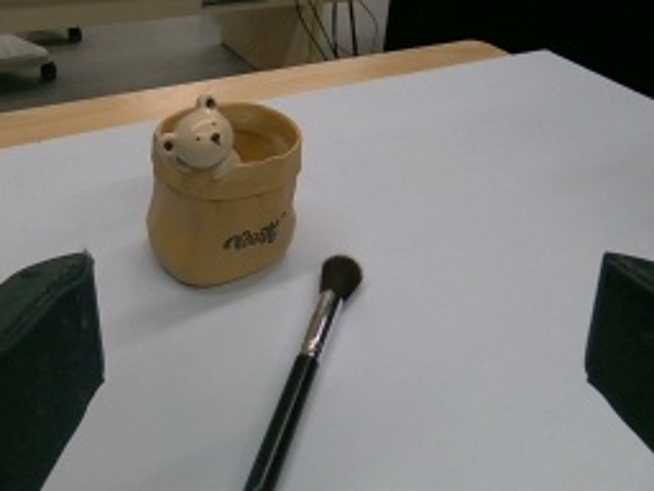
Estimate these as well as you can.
the surface at (376, 95) vs the surface at (57, 489) closest - The surface at (57, 489).
depth of the surface at (573, 193) - 44.3 centimeters.
the surface at (374, 26) camera range - 215.3 centimeters.
more distant: the surface at (93, 57) or the surface at (274, 239) - The surface at (93, 57).
the surface at (420, 108) distance to camera - 52.8 centimeters.
